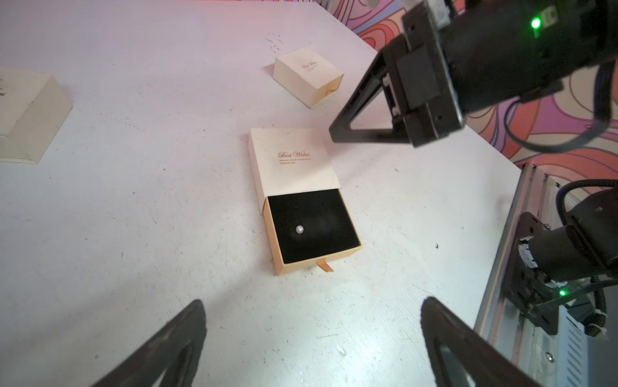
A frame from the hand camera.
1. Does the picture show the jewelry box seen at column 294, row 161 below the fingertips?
No.
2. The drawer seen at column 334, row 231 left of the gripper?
No.
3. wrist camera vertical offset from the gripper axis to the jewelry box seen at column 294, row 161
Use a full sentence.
In the eye-in-hand camera, the up/down gap between the gripper's aim and the jewelry box seen at column 294, row 161 is 0.2 centimetres up.
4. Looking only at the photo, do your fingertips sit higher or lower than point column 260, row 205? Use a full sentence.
The fingertips are lower in the photo.
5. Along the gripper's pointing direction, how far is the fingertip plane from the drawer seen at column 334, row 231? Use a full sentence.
Projected onto the approach axis, the distance from the fingertips to the drawer seen at column 334, row 231 comes to 12.4 centimetres.
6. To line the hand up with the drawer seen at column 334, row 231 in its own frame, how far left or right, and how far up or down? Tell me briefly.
Move 2.5 centimetres right and 5.2 centimetres down.
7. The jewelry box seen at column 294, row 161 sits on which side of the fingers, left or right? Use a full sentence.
The side of the gripper that the jewelry box seen at column 294, row 161 is on is the left.
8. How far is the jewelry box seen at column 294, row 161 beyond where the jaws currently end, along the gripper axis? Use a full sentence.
Ignoring sideways offset, the jewelry box seen at column 294, row 161 is ahead of the fingertips along the gripper's pointing direction by 17.7 centimetres.
